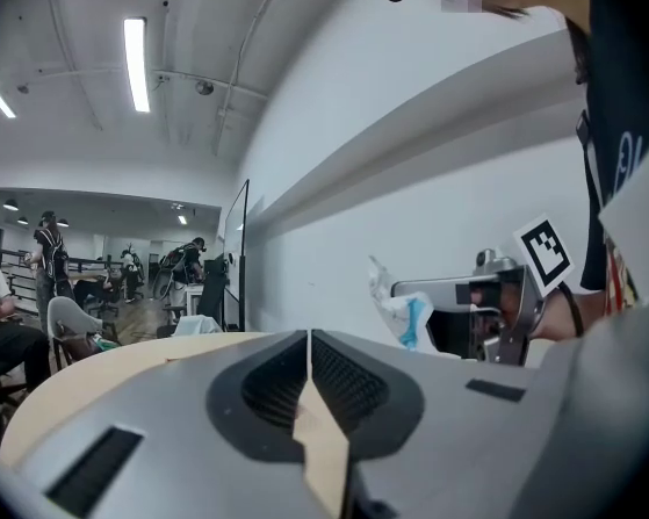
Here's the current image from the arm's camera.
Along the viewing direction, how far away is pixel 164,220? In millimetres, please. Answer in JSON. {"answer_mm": 3884}
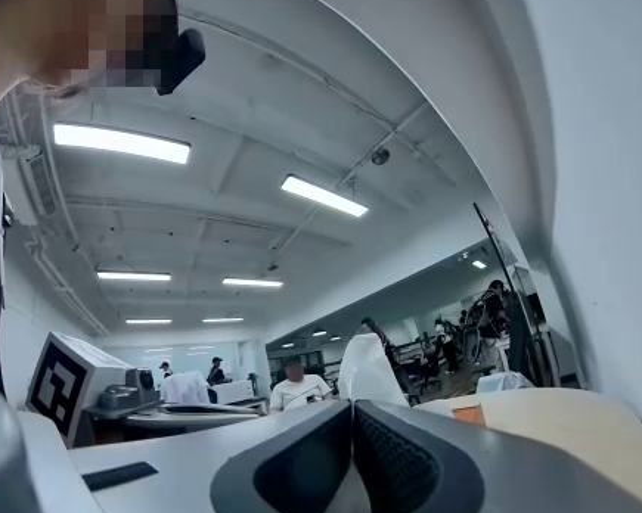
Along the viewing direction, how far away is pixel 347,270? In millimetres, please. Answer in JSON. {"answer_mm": 4566}
